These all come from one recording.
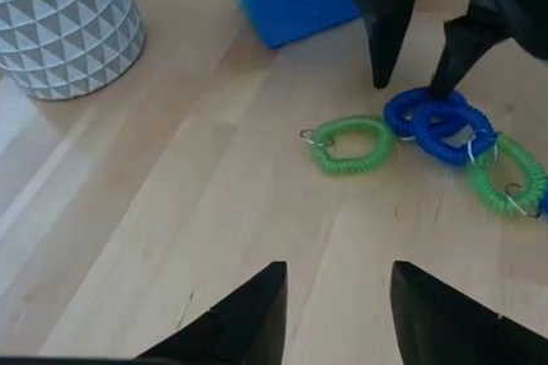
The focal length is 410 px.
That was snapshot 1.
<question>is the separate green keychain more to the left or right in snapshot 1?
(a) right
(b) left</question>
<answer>a</answer>
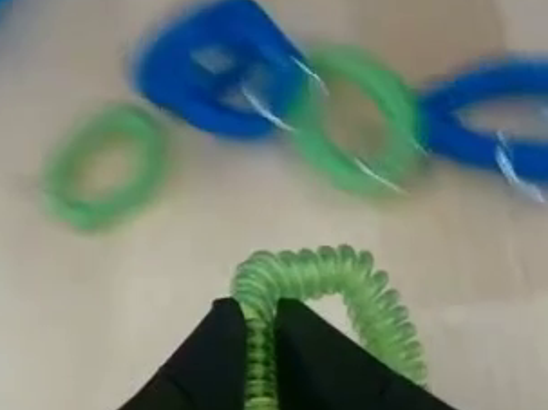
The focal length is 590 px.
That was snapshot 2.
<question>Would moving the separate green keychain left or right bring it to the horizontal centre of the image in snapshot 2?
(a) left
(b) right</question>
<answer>b</answer>
